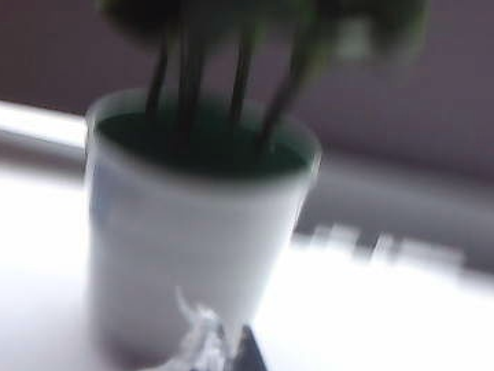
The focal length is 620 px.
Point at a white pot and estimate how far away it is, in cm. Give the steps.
Position in the image: (202, 237)
Edge pixels: (90, 217), (276, 256)
Size in the image = √((276 - 90)² + (256 - 217)²) = 190 px
Actual size ≈ 12.1 cm
Depth = focal length × actual size / size in the image = 620 × 12.1 / 190 = 39.5 cm
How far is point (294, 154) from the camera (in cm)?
44.5
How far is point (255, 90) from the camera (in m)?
0.702
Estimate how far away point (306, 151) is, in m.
0.439
